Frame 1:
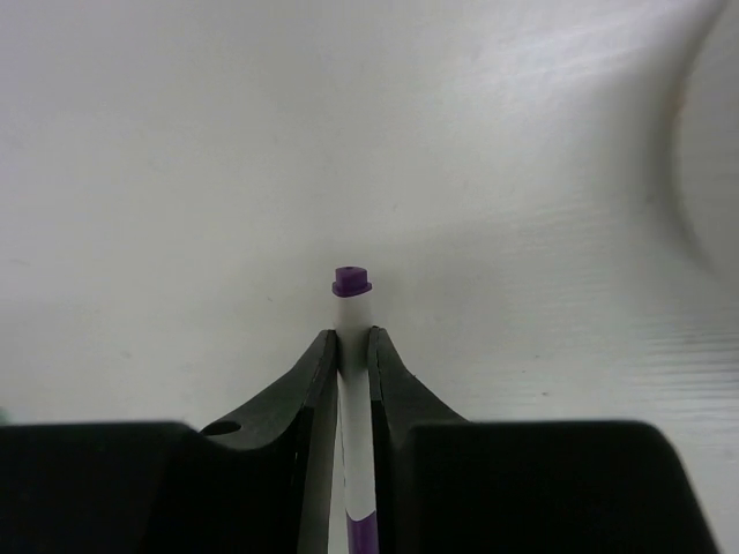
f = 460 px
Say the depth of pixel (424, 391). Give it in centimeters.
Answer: 9.2
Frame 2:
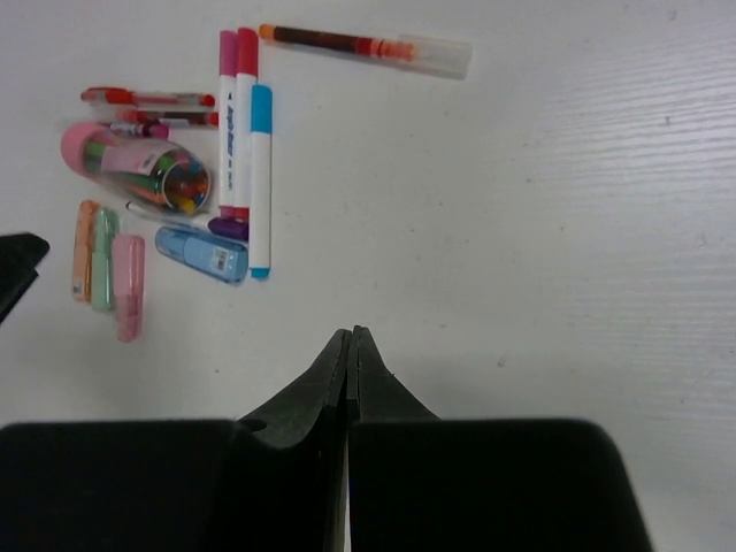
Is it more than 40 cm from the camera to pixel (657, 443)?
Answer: No.
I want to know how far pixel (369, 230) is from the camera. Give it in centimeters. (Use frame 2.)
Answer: 26.0
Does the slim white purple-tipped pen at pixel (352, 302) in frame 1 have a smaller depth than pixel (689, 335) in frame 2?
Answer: Yes.
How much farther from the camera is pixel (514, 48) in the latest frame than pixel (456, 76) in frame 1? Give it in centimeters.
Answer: 4.1
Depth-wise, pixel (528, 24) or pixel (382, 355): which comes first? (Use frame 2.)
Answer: pixel (528, 24)
